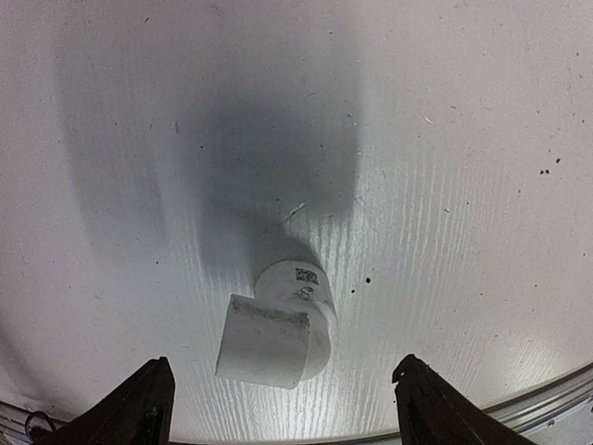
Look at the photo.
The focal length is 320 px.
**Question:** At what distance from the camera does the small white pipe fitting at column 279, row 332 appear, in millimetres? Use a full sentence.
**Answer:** Looking through the camera, the small white pipe fitting at column 279, row 332 is about 106 millimetres away.

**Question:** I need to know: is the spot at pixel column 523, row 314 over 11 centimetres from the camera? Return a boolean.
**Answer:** True

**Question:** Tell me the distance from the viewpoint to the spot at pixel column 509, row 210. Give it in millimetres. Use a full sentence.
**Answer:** From the lens, the spot at pixel column 509, row 210 is about 145 millimetres away.

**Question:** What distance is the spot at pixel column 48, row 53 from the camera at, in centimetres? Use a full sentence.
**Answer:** In camera coordinates, the spot at pixel column 48, row 53 has a depth of 10.5 centimetres.

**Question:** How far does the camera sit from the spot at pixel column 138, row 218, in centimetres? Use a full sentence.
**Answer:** In camera coordinates, the spot at pixel column 138, row 218 has a depth of 13.9 centimetres.

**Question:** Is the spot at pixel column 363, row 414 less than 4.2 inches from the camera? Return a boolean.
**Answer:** False

